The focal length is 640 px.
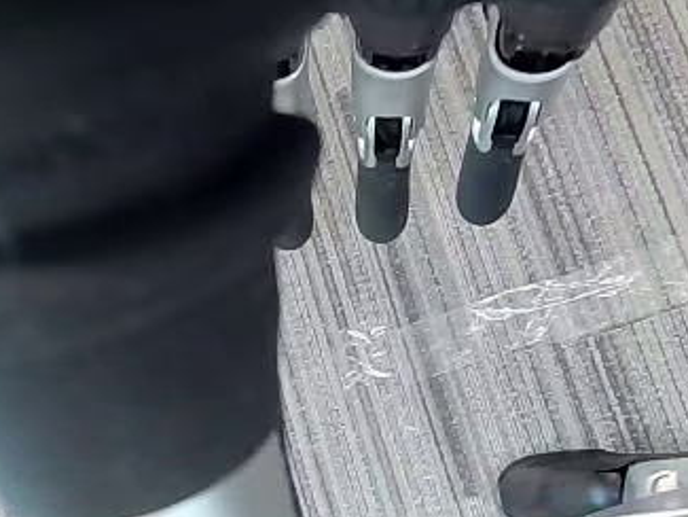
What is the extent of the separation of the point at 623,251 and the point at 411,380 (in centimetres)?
21.9

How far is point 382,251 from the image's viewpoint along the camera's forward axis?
0.648m

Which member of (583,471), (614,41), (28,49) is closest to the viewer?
(28,49)

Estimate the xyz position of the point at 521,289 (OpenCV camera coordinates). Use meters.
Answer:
(0.163, 0.030, 0.608)

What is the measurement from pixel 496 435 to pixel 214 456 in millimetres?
567

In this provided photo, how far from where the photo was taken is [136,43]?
43 mm

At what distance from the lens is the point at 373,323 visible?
0.631 m

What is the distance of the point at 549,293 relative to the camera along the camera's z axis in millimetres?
602

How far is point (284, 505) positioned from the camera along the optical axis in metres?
0.060

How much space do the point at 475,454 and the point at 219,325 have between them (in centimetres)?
57.1

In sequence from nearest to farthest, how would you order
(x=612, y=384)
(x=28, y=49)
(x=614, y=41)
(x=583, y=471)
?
(x=28, y=49), (x=583, y=471), (x=612, y=384), (x=614, y=41)

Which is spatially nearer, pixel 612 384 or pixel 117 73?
pixel 117 73

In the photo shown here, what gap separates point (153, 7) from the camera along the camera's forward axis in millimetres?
43

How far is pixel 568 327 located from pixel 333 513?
0.921 feet

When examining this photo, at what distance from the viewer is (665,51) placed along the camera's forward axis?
2.084 feet

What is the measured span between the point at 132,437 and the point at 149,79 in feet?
0.084

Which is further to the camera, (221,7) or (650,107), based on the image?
(650,107)

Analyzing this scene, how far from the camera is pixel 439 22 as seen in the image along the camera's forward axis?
91mm

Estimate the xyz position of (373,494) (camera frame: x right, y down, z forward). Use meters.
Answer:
(0.028, 0.225, 0.590)

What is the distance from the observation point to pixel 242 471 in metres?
0.054

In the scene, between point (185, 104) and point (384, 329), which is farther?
point (384, 329)

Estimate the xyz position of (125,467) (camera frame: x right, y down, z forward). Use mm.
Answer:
(-17, 16, 48)
